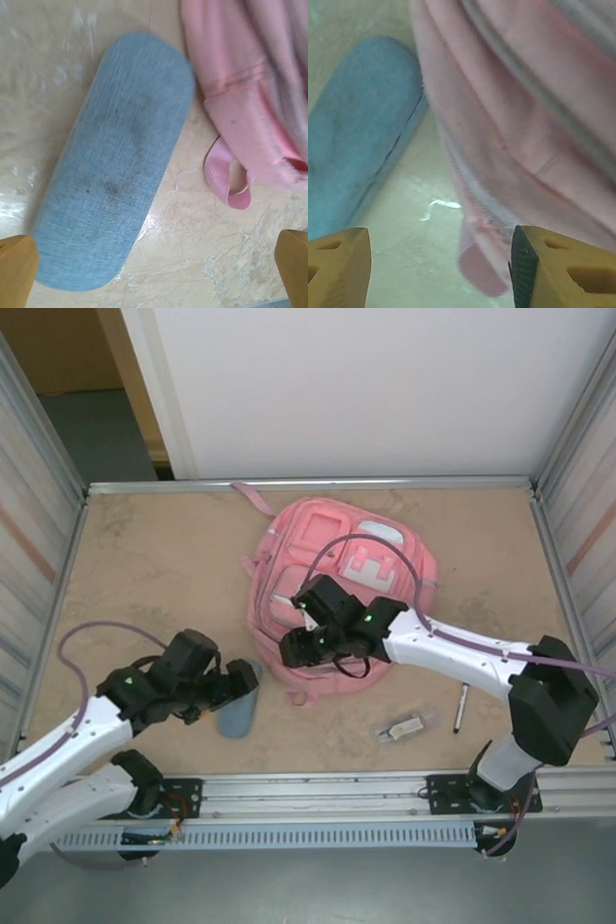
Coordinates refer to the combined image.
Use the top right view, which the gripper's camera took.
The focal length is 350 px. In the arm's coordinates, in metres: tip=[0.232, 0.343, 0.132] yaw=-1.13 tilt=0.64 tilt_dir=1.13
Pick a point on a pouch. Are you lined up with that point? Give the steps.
Pouch: pixel (348, 145)
Going straight down, the gripper lands at: (534, 184)
Offset right in the image ≈ -0.115 m
Offset up in the image ≈ 0.020 m
Image right, in the arm's axes = (cos(yaw), sin(yaw)) = (cos(-1.13), sin(-1.13)) = (0.427, -0.904)
Image up, in the arm's axes = (-sin(yaw), cos(yaw)) = (0.904, 0.427)
Move = offset right · image right + offset up · image up = -0.115 · (0.427, -0.904) + 0.020 · (0.904, 0.427) = (-0.031, 0.113) m
New position = tip + move = (0.232, 0.343) + (-0.031, 0.113) = (0.201, 0.456) m
Length of the move = √((-0.031)² + 0.113²) = 0.117 m
Lined up (within 0.02 m)? 0.117 ≥ 0.02, so no
